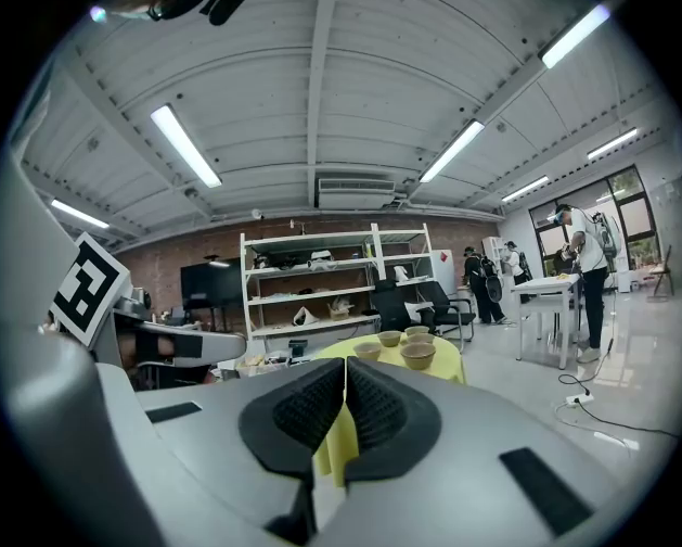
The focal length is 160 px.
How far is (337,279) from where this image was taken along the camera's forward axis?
3.000 meters

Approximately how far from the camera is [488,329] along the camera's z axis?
2193mm

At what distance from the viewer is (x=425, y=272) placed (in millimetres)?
2872

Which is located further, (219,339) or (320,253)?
(320,253)

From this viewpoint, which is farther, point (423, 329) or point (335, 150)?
point (335, 150)

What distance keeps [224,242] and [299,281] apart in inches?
65.92

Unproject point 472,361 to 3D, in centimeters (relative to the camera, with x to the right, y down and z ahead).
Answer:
(154.8, 104.5, 147.7)

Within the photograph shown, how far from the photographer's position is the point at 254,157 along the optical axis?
189.6cm

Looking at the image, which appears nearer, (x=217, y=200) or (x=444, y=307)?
(x=444, y=307)

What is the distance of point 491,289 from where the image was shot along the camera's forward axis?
7.818 ft

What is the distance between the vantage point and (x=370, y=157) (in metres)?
2.240

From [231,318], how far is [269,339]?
79.6 cm

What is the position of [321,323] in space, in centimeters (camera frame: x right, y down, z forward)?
(-28.1, 71.9, 228.0)

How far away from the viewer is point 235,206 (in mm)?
2897

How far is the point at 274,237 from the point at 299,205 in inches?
34.54

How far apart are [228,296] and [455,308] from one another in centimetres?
321.3

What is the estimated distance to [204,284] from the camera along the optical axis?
220.7 centimetres

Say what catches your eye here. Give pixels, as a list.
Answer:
- bowls (419,354)
